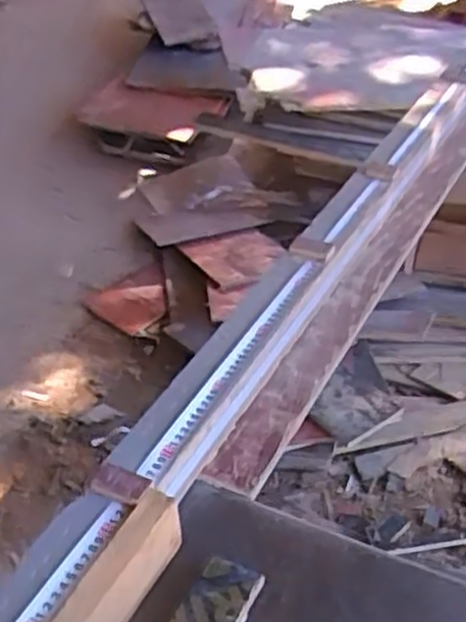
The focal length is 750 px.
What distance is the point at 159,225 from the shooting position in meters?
2.447

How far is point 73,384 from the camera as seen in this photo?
6.209ft

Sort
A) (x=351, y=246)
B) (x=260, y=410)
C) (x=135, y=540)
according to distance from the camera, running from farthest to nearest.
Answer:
(x=351, y=246) > (x=260, y=410) > (x=135, y=540)

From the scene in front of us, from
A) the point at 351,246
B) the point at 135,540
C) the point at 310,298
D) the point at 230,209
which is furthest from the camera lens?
the point at 230,209

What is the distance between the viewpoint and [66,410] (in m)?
1.831

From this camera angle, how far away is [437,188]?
1184 millimetres

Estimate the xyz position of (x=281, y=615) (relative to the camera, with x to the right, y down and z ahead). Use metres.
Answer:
(0.041, 0.255, 0.597)

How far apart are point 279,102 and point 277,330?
1291mm

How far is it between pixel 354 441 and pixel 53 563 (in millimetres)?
1093

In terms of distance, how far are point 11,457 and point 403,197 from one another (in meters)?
1.072

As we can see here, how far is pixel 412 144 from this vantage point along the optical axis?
1182 millimetres

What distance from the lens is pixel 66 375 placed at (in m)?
1.928

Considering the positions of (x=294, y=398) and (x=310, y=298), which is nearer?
(x=294, y=398)

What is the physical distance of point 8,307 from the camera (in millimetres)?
2124

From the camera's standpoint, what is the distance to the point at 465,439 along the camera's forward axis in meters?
1.598

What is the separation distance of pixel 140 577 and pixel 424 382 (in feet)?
4.276

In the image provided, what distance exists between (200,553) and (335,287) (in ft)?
1.447

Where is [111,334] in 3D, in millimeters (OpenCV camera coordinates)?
(-327, 72, 2038)

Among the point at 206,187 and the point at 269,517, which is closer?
the point at 269,517

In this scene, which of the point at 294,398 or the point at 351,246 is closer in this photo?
the point at 294,398

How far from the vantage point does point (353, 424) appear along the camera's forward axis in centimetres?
155.8

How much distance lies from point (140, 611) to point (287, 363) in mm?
342

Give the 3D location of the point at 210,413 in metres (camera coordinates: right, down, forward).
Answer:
(-0.022, 0.100, 0.718)
